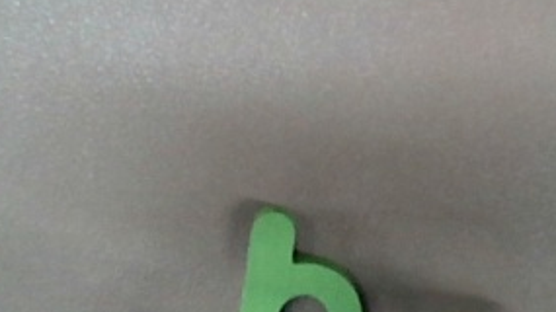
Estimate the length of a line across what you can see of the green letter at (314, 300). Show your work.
Real span ≈ 2.3 cm
Endpoints: (245, 291), (361, 307)
Span in pixels = √((361 - 245)² + (307 - 291)²) = 117 px
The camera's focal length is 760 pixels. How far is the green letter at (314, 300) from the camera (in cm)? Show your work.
Depth = focal length × real span / span in pixels = 760 × 2.3 / 117 = 14.9 cm
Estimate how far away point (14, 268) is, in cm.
15.3
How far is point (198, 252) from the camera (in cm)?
15.4
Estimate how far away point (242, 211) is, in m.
0.15
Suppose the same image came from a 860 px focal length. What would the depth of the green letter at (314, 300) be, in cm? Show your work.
Depth = focal length × real span / span in pixels = 860 × 2.3 / 117 = 16.9 cm
